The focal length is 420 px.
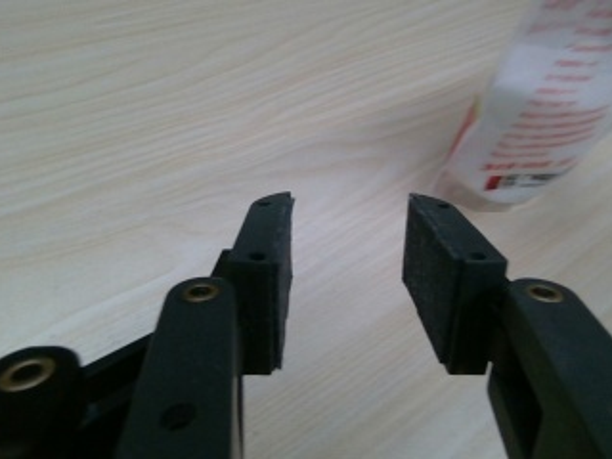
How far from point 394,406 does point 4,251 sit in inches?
6.81

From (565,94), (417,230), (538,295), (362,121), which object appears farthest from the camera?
(362,121)

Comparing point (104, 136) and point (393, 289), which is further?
point (104, 136)

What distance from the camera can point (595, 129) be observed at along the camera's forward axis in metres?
0.185

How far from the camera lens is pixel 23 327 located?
6.37 inches

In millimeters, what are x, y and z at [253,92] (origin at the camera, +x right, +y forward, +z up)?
(-32, 255, 84)

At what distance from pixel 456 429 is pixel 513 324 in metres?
0.109

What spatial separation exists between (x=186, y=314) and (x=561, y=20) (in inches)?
6.30

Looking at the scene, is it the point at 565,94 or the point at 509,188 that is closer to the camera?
the point at 565,94

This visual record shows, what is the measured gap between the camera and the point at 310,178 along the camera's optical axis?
0.728ft

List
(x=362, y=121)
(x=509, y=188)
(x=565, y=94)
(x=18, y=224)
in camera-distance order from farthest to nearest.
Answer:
(x=362, y=121) > (x=509, y=188) > (x=18, y=224) > (x=565, y=94)

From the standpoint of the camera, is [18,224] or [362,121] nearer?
[18,224]

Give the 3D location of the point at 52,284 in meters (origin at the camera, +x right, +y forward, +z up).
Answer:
(-0.103, 0.173, -0.022)

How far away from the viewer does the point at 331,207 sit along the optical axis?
0.700ft

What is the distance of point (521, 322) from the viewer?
6.8cm

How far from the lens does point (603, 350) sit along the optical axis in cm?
5.9

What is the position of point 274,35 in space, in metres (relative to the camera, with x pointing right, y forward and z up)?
(-0.022, 0.292, 0.136)

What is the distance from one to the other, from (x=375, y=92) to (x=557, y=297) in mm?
223

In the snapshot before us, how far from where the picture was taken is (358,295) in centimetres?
18.6

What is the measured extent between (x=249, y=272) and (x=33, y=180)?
6.71 inches

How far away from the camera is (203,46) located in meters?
0.274

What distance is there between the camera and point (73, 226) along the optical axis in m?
0.189

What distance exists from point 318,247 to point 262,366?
115mm
